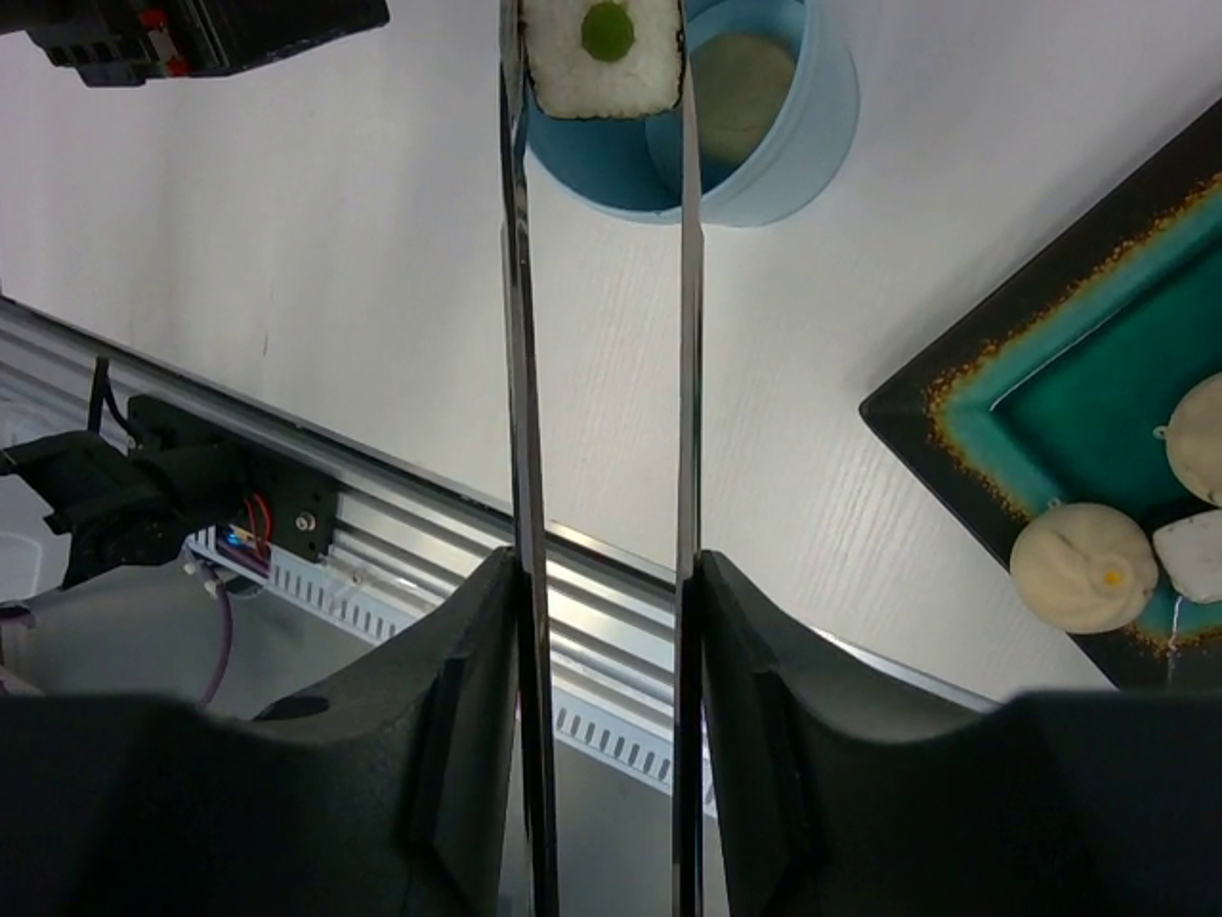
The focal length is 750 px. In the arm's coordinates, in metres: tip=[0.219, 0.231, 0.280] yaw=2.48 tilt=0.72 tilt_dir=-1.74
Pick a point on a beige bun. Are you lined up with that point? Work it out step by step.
Beige bun: pixel (745, 86)
Spot straight below the gripper: (814, 385)
Gap right in the image ≈ -0.032 m
Gap up in the image ≈ 0.141 m
Image right, in the arm's axes = (cos(yaw), sin(yaw)) = (cos(2.48), sin(2.48)) = (-0.789, 0.614)
Image up, in the arm's axes = (-sin(yaw), cos(yaw)) = (-0.614, -0.789)
Move = gap right × image right + gap up × image up = -0.032 × (-0.789, 0.614) + 0.141 × (-0.614, -0.789) = (-0.061, -0.131) m
New position = tip + move = (0.219, 0.231) + (-0.061, -0.131) = (0.158, 0.100) m
Distance to move = √((-0.061)² + (-0.131)²) = 0.145 m
Lined up (within 0.02 m)? 0.145 ≥ 0.02, so no
